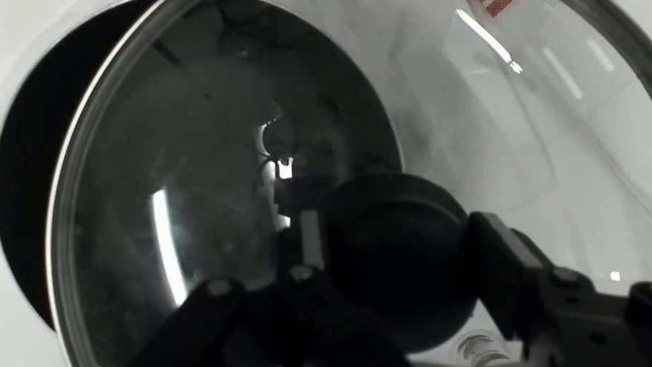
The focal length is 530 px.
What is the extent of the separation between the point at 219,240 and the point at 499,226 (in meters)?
0.11

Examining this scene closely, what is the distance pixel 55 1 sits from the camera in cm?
37.9

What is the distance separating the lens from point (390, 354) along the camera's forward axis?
0.09 m

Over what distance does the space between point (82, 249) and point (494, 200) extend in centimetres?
32.2

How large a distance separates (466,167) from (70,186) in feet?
1.00

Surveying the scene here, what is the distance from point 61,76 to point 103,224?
0.13 meters

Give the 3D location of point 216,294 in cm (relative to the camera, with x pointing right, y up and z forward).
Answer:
(-2.4, -2.4, 11.4)

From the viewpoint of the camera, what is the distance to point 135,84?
0.21m

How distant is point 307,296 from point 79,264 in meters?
0.13

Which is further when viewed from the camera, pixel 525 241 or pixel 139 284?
pixel 139 284

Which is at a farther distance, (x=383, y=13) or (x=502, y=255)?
(x=383, y=13)

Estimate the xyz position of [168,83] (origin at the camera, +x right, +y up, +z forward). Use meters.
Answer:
(-0.064, 0.041, 0.214)

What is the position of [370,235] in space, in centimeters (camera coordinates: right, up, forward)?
(1.3, -1.5, 15.7)

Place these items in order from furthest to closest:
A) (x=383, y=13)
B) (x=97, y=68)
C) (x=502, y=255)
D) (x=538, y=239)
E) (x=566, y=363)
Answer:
(x=538, y=239) > (x=383, y=13) > (x=97, y=68) > (x=502, y=255) > (x=566, y=363)

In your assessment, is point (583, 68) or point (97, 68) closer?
point (97, 68)

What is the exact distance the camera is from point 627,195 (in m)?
0.44

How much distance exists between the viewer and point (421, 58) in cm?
40.9

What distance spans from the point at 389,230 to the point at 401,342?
0.03 m

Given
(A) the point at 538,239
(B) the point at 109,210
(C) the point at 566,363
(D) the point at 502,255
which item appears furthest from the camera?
(A) the point at 538,239

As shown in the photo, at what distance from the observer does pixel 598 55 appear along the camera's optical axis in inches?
16.66

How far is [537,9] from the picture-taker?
413 millimetres

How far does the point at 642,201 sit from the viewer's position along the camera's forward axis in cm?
44.6

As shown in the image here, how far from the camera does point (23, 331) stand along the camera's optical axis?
417 millimetres
